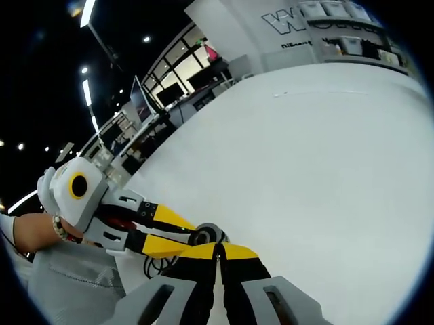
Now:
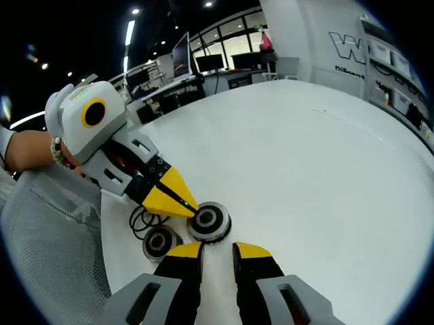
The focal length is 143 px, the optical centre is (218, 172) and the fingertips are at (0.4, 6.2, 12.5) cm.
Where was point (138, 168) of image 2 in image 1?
[132, 219]
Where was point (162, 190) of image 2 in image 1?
[156, 235]
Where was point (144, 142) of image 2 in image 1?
[130, 195]
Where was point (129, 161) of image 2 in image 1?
[123, 216]
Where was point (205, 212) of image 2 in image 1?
[200, 234]
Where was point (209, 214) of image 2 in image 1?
[203, 236]
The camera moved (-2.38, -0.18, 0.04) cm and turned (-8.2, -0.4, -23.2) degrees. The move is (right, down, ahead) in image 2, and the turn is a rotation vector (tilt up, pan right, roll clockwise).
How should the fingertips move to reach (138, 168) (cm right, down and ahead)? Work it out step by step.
In image 1: (132, 219)
Lens distortion: too large to triangulate
Depth ≈ 13.5 cm
Right of the camera ≈ -8.5 cm
Down from the camera ≈ -0.4 cm
Offset = (right, down, depth) − fingertips = (-8.5, -0.4, 13.5) − (0.4, 6.2, 12.5) = (-8.9, -6.6, 1.0) cm
Between the fingers? no
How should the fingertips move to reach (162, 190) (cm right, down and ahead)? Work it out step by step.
In image 1: (156, 235)
Lens distortion: too large to triangulate
Depth ≈ 13.4 cm
Right of the camera ≈ -5.6 cm
Down from the camera ≈ 1.8 cm
Offset = (right, down, depth) − fingertips = (-5.6, 1.8, 13.4) − (0.4, 6.2, 12.5) = (-6.0, -4.4, 0.9) cm
Between the fingers? no
